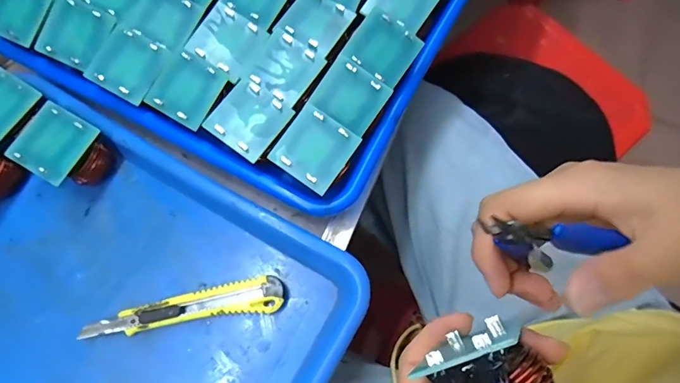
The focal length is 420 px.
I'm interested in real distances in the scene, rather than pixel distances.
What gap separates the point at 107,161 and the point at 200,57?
0.114 meters

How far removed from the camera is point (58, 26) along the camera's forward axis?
317 mm

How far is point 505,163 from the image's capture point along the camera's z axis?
420 mm

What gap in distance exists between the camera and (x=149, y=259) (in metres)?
0.312

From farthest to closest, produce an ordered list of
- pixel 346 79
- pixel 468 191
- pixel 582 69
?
pixel 582 69, pixel 468 191, pixel 346 79

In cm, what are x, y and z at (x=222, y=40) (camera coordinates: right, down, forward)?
(-8.6, -11.1, 30.9)

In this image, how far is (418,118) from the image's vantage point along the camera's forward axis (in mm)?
429

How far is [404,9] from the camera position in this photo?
0.310 metres

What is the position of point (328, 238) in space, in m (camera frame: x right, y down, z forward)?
(-0.009, 0.035, 0.314)

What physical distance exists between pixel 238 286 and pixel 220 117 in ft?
0.385

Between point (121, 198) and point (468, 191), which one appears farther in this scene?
point (468, 191)

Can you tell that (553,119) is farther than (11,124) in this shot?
Yes

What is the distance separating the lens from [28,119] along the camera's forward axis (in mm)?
303

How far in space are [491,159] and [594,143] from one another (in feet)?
0.696

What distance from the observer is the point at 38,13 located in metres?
0.322

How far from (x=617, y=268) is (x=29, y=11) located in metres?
0.412

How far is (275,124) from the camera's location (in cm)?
29.1

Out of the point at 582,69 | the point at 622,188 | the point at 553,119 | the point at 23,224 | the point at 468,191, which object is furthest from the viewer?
the point at 582,69

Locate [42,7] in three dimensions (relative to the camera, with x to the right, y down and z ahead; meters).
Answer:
(-0.227, -0.141, 0.322)

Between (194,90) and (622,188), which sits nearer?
(622,188)

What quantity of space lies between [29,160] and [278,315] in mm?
200

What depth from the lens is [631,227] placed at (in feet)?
0.545
